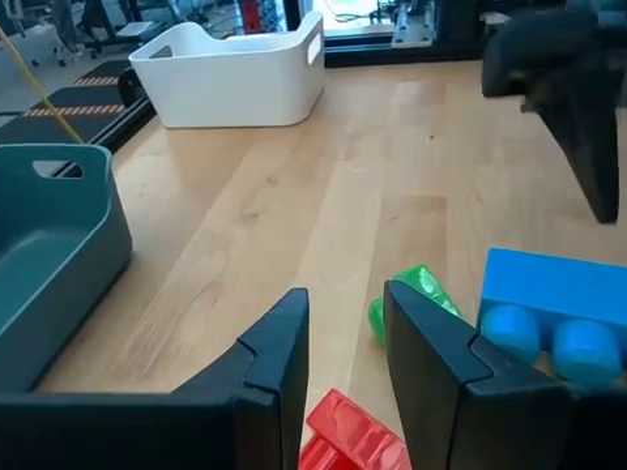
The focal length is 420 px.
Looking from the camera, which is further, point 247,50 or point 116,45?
point 116,45

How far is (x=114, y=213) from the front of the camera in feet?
0.907

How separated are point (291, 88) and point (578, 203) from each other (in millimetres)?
270

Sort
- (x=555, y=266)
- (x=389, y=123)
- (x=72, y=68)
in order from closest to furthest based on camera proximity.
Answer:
(x=555, y=266) → (x=389, y=123) → (x=72, y=68)

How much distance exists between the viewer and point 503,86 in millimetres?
224

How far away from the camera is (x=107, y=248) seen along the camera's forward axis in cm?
27.4

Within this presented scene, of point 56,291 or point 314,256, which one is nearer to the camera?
point 56,291

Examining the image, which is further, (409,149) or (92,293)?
(409,149)

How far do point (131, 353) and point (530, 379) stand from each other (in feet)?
0.775

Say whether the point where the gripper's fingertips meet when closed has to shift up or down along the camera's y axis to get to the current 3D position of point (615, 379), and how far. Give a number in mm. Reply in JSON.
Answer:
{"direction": "down", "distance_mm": 45}

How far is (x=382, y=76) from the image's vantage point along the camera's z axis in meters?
0.514

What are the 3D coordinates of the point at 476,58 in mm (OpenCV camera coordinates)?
(195, -212, 514)

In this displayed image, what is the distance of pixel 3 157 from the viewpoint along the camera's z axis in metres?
0.302

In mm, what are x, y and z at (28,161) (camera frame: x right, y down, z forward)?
(-211, -55, 303)

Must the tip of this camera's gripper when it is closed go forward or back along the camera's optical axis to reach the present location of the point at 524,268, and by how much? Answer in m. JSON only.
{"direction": "forward", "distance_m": 0.110}

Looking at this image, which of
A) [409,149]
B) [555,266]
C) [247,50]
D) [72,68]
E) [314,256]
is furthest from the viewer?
[72,68]

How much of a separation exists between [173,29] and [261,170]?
267 mm

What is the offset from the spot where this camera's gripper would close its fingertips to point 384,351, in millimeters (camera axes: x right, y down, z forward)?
(32, 42, 118)

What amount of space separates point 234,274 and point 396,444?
0.163 meters

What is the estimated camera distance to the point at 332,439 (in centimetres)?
16.3

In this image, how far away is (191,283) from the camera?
0.935 feet

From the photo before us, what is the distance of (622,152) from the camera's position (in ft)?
1.108

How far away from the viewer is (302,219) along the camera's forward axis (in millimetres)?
323

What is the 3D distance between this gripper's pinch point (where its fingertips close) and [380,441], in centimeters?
7.8

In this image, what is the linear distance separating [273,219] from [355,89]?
0.809ft

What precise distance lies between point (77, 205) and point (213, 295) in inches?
5.42

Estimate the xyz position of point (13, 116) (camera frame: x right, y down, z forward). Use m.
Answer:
(-2.195, -0.867, 3.003)
